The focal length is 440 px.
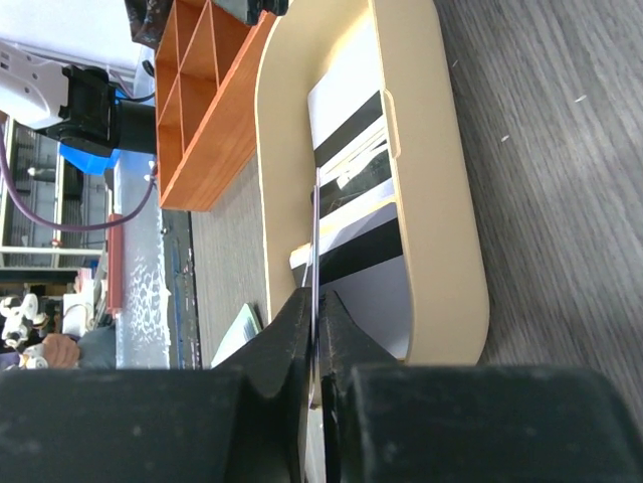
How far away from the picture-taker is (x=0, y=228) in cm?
329.9

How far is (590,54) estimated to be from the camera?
5.23 inches

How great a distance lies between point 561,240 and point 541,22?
75 millimetres

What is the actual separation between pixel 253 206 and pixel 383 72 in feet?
0.705

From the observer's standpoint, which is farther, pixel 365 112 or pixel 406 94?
pixel 365 112

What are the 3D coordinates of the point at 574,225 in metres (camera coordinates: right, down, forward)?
(0.079, -0.005, 0.134)

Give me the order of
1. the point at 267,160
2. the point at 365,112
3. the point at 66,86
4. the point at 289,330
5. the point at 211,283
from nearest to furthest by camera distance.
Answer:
the point at 289,330 < the point at 365,112 < the point at 267,160 < the point at 211,283 < the point at 66,86

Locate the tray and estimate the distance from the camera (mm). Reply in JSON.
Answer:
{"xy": [434, 202], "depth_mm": 146}

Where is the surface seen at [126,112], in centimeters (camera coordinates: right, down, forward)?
(-24.0, -15.9, 53.3)

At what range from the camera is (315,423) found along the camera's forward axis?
0.254 metres

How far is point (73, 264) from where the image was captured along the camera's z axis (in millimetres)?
3540

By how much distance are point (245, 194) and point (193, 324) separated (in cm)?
18.1

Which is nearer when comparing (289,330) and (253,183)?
(289,330)

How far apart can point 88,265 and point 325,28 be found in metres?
3.874

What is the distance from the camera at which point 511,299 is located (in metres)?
0.151

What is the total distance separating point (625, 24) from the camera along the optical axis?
12.5 centimetres

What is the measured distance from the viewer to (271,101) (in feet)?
0.792

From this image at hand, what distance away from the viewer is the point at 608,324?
125 millimetres
